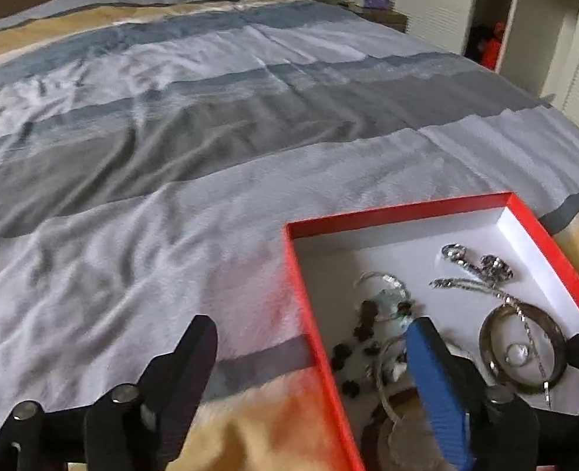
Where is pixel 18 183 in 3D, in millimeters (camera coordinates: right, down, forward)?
(-304, -55, 318)

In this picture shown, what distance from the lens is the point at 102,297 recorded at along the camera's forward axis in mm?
233

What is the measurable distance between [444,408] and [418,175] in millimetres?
289

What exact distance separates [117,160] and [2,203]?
0.141 metres

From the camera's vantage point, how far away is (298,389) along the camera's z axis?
191mm

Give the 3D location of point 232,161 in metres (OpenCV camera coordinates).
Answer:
(-0.056, -0.072, 0.346)

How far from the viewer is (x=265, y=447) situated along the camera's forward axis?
16.7cm

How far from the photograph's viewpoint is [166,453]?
6.6cm

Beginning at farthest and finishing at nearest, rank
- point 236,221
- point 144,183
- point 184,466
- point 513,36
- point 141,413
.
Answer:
point 513,36
point 144,183
point 236,221
point 184,466
point 141,413

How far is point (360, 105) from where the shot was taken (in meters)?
0.442

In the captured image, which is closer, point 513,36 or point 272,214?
point 272,214

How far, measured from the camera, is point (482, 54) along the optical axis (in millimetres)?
1350

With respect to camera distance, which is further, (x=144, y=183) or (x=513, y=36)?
(x=513, y=36)

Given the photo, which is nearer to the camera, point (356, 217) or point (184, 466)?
point (184, 466)

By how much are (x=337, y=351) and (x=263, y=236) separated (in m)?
0.110

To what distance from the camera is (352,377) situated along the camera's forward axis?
0.658 feet

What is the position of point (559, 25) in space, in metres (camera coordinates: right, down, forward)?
(1.310, -1.031, 1.177)

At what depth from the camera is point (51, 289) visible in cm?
23.1

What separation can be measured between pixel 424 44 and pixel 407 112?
41.5cm

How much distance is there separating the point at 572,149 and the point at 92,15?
1364 millimetres

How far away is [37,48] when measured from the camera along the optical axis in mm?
776

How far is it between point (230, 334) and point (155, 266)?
82mm

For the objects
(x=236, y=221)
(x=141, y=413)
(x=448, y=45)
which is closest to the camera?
(x=141, y=413)
